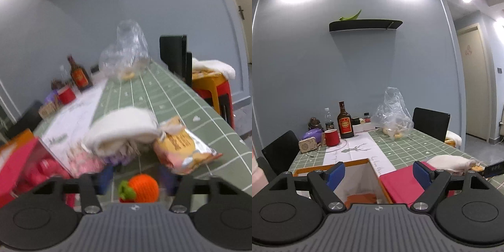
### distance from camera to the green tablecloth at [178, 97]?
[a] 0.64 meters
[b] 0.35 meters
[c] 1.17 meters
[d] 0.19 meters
b

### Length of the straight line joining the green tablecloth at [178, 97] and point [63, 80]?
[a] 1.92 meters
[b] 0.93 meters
b

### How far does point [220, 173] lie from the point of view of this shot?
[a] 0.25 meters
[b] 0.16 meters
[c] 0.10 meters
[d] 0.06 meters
b

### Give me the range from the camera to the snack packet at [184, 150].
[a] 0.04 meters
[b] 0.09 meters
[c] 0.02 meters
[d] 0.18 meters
d

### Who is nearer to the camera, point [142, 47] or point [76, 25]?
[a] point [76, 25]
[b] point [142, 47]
b

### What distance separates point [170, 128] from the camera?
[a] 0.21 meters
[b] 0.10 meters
a

